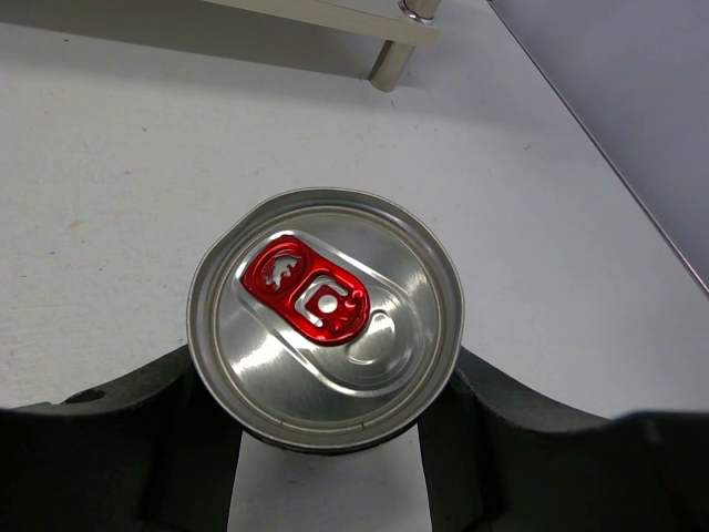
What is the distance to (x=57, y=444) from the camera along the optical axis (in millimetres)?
48

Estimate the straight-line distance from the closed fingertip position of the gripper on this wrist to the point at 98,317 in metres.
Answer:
0.11

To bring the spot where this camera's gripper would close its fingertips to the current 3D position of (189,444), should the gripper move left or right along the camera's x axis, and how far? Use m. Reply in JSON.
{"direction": "left", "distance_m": 0.026}

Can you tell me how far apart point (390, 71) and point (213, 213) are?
212 millimetres

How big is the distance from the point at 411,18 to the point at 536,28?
416 millimetres

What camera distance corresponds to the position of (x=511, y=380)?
0.289 ft

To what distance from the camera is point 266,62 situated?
0.33m

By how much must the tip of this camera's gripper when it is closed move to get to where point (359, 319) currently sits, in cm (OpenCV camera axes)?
(0.7, -0.7, -6.1)

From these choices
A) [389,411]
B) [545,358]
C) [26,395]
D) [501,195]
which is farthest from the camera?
[501,195]

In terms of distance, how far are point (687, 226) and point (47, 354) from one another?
1.981 ft

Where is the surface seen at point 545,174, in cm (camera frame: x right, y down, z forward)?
(18.3, -8.9, 40.9)

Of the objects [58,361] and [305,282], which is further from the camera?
[58,361]

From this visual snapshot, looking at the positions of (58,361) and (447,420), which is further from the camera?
(58,361)

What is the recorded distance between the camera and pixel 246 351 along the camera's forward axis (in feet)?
0.29

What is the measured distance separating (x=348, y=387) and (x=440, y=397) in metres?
0.02

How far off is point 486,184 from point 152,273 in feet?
0.88

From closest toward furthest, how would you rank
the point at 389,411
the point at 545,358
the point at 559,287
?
the point at 389,411
the point at 545,358
the point at 559,287

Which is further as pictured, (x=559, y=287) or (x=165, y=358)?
(x=559, y=287)

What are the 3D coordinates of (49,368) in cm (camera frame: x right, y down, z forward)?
(-12.2, 4.0, 17.3)

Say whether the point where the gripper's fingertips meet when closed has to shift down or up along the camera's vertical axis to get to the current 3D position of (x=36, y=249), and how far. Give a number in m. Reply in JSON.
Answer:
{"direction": "up", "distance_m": 0.026}

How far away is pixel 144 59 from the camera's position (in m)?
0.28

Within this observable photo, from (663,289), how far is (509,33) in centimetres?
38.7

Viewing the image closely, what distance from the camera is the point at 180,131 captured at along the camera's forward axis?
264 millimetres

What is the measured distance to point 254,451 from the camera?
0.612 ft

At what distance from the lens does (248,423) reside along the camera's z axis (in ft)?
0.27

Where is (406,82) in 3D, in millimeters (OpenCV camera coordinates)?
(49, -172, 398)

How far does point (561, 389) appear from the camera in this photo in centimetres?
27.4
